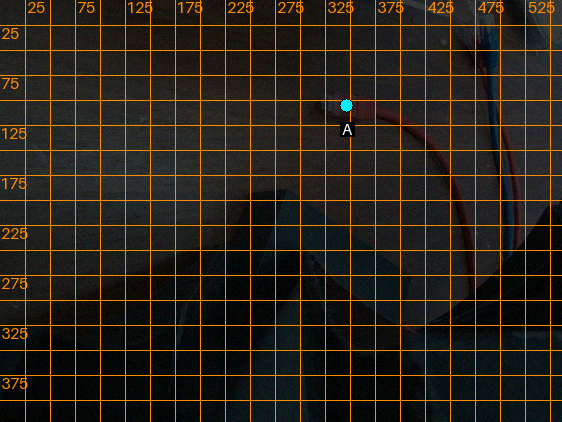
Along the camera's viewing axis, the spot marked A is 200 millimetres out.
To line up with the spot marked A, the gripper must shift right.
